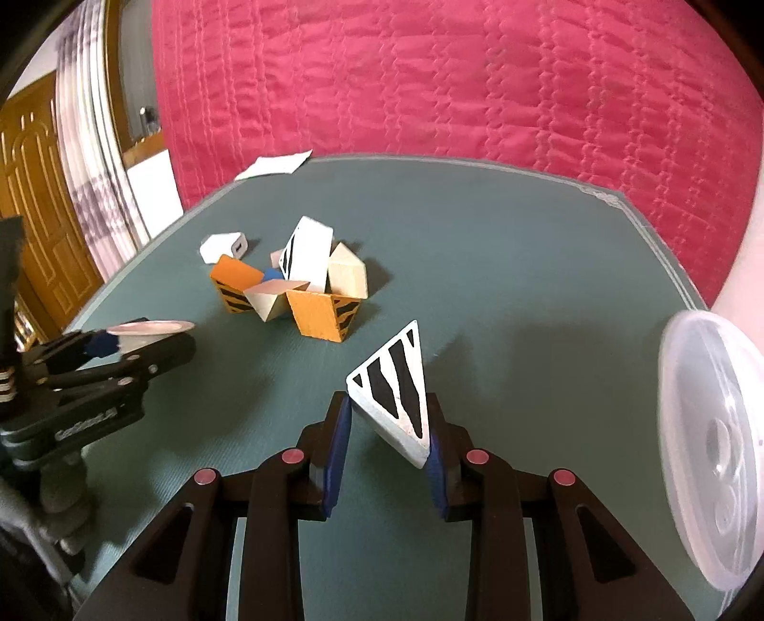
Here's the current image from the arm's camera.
Q: Looking at the orange block at (322, 315), how wide is it?
a. 7.3 cm b. 3.8 cm
A: b
Q: Quick one: depth of the orange block at (322, 315)?
a. 9.5 cm b. 17.2 cm
A: b
Q: Judging from the image, how far is the red quilted mattress at (521, 108) from the orange block at (322, 315)?
a. 53.7 cm b. 83.1 cm
A: a
Q: How far away does the red quilted mattress sit from the point where this was shot?
a. 127.7 cm b. 86.3 cm c. 39.4 cm d. 58.3 cm
A: c
